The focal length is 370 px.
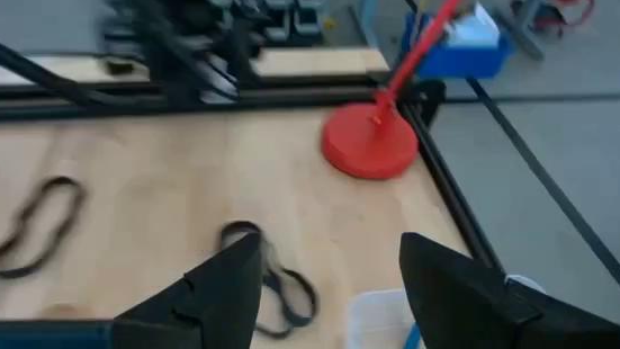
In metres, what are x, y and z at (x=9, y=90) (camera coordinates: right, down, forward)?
(-0.481, -0.134, 0.560)

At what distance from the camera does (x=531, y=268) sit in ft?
4.632

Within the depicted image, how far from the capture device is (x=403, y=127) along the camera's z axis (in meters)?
0.568

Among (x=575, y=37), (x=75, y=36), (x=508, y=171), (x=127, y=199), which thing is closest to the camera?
(x=127, y=199)

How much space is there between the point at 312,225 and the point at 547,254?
1.387m

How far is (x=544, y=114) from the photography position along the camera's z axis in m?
2.081

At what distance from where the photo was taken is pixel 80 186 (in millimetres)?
463

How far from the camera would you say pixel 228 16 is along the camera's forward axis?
39.1 cm

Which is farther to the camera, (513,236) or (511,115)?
(511,115)

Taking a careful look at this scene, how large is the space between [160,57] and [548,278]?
61.43 inches

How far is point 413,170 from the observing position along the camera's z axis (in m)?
0.547

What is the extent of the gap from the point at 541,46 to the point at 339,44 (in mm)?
1457

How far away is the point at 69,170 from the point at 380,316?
450 mm

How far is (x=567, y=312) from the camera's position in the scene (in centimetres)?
6.2

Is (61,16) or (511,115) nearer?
(511,115)

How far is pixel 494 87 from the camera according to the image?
2224 millimetres

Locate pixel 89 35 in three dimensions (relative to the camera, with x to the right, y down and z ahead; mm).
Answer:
(-1369, -861, 2200)

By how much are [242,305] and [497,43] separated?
8.163 feet

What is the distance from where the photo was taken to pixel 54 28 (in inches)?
87.12

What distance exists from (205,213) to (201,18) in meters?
0.230

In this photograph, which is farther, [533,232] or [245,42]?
[533,232]

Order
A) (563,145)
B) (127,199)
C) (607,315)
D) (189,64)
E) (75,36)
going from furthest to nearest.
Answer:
1. (75,36)
2. (563,145)
3. (607,315)
4. (127,199)
5. (189,64)

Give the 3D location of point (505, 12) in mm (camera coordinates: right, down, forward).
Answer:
(1426, -1178, 2723)
